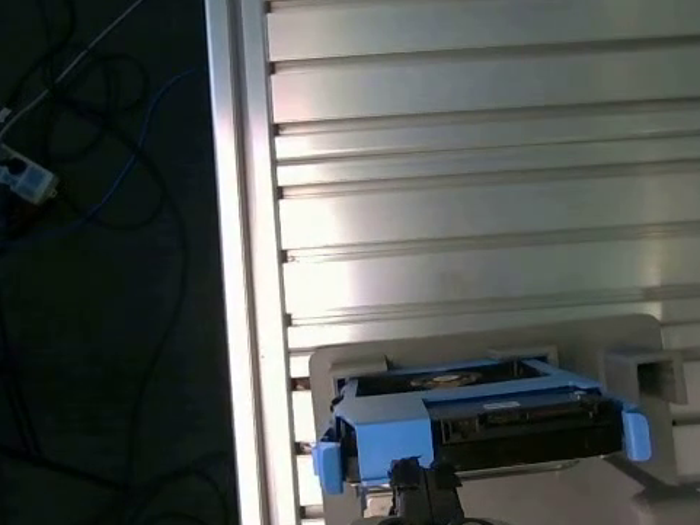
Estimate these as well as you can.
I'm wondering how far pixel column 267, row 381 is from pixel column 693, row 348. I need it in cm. about 26.7cm
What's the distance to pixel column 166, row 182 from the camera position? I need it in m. about 1.189m
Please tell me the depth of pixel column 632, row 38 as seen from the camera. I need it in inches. about 14.1in
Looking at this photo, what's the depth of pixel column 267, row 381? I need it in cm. about 35.6cm
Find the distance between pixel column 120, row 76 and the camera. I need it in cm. about 120.6cm
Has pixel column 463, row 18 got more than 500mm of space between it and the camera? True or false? false
